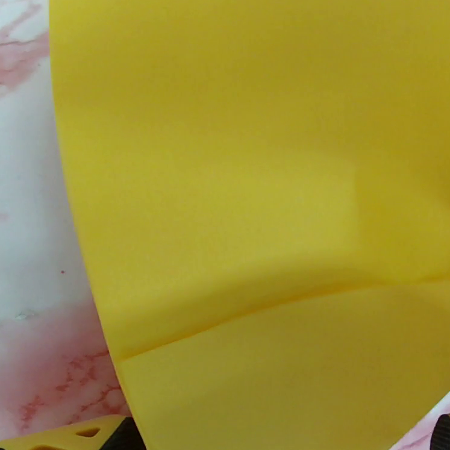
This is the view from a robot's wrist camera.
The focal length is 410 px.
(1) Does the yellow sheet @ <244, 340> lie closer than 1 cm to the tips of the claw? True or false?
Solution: false
